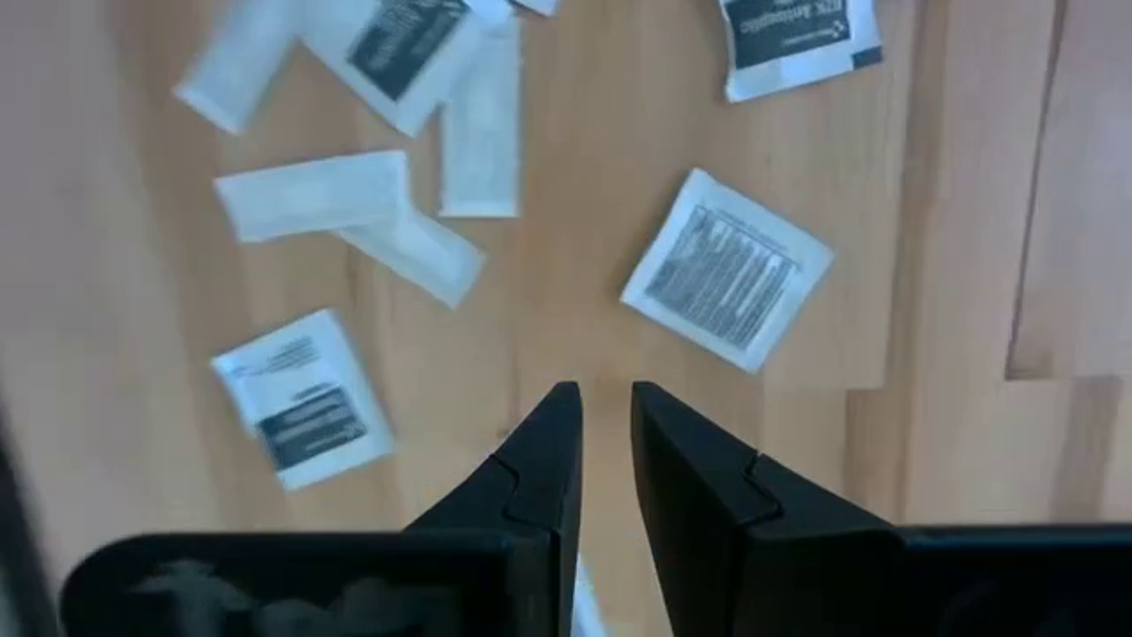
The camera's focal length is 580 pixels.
left or right: which way does the packet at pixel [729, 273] go to reach the pale strip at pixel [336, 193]?
Answer:
Left
Is the pale strip narrow enough to grasp if the fingers open to 0.05 meters? (Y/N)
Answer:
Y
Looking at the gripper camera image, is the packet wider than 0.098 meters? (Y/N)
Answer:
N
